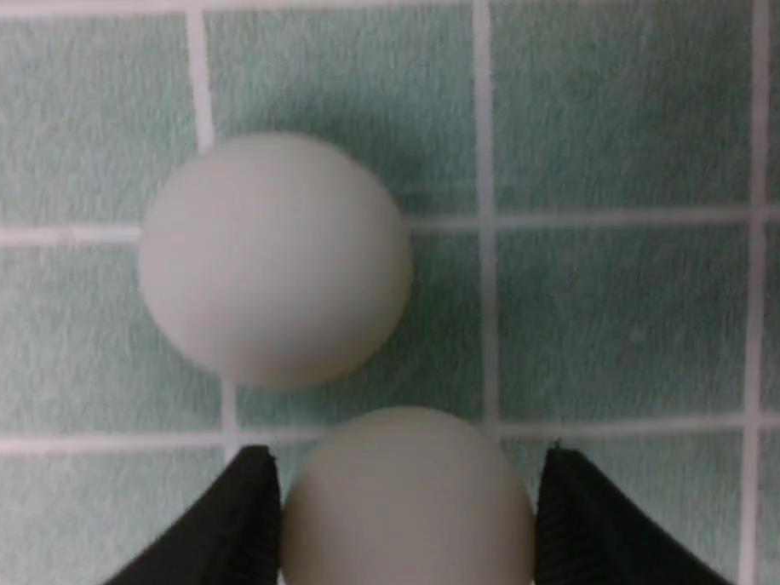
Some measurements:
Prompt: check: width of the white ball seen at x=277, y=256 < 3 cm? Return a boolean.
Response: false

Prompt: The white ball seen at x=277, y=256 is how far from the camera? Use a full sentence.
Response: Seen from the camera, the white ball seen at x=277, y=256 lies at a depth of 11.0 cm.

